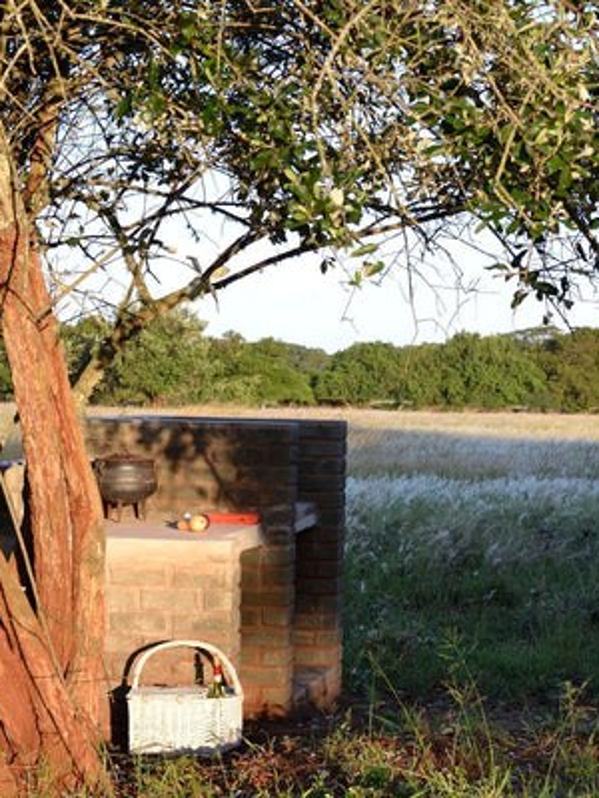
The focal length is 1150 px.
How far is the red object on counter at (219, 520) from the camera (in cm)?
608.4
